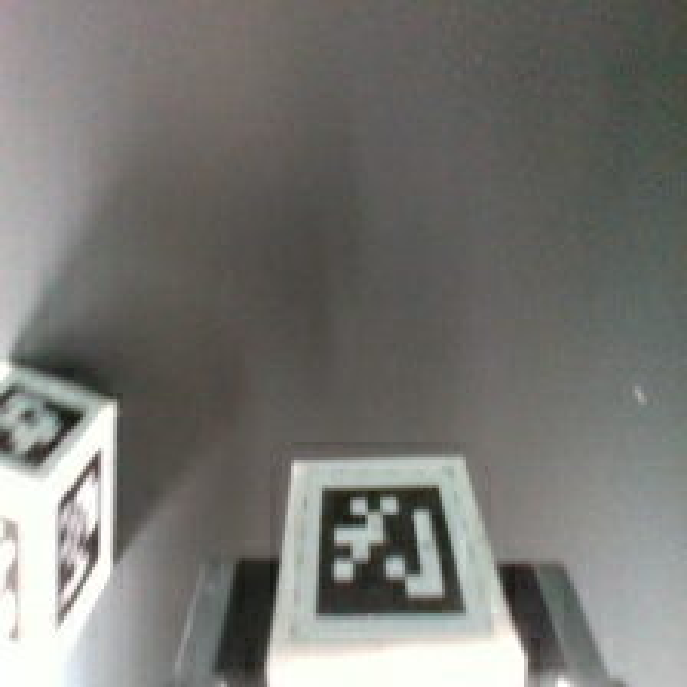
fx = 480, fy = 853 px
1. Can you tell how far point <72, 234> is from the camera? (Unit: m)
Looks like 0.123m.
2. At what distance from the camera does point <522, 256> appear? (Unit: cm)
The camera is 11.8cm from point <522, 256>.
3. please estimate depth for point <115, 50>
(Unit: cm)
11.5cm, roughly.
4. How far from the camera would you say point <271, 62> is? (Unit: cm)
Roughly 11.4cm.
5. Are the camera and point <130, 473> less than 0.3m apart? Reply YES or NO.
YES
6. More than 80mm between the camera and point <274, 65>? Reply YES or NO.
YES
